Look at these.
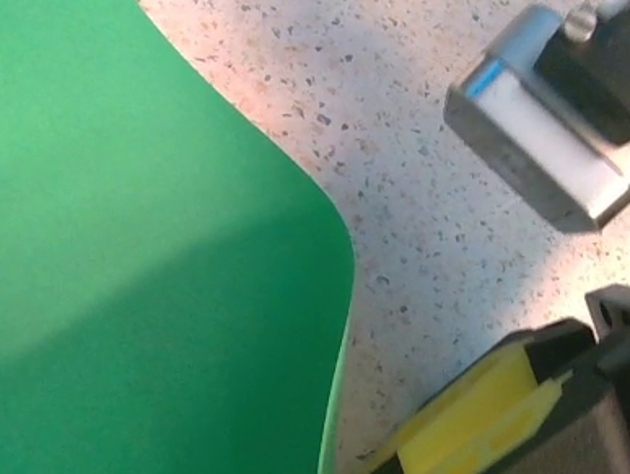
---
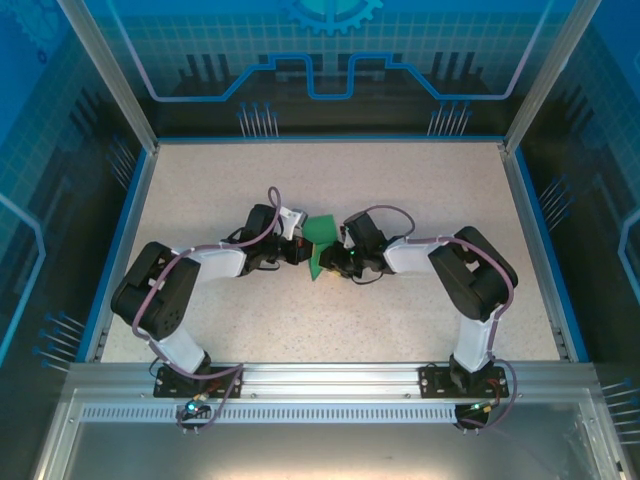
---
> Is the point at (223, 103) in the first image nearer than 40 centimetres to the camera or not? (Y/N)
Y
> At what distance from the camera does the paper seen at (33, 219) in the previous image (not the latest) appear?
13.6 centimetres
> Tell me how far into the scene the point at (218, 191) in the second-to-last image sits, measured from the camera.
16.4 centimetres
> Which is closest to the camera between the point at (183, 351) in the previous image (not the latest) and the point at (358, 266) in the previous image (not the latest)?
The point at (183, 351) in the previous image (not the latest)
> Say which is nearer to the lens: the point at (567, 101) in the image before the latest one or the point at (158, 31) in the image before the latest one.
The point at (567, 101) in the image before the latest one
